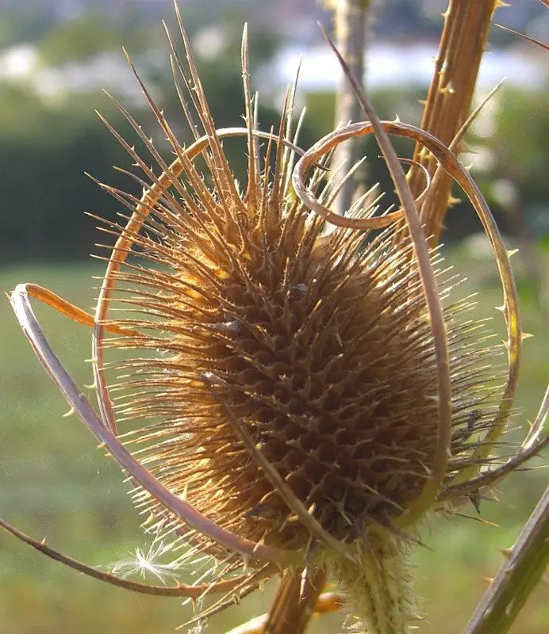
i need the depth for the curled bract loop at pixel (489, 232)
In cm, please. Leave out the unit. 18.8
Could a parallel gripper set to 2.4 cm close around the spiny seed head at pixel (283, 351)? Nope.
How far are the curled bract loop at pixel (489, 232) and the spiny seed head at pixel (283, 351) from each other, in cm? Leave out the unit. 3.6
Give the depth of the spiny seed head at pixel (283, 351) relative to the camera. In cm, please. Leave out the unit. 18.3
